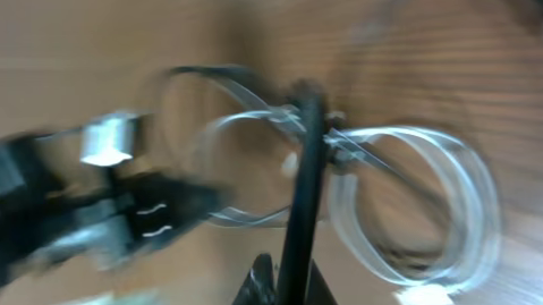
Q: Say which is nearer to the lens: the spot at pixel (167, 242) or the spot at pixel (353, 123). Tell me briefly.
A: The spot at pixel (353, 123) sits closer.
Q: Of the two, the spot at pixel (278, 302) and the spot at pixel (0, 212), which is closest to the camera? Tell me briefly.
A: It's the spot at pixel (278, 302).
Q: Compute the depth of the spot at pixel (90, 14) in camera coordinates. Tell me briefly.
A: It's roughly 85.5 centimeters from the lens.
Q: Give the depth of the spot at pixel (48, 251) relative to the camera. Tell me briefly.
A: Estimated at 32.9 centimeters.
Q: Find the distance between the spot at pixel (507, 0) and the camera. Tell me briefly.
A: Around 16.7 centimeters.
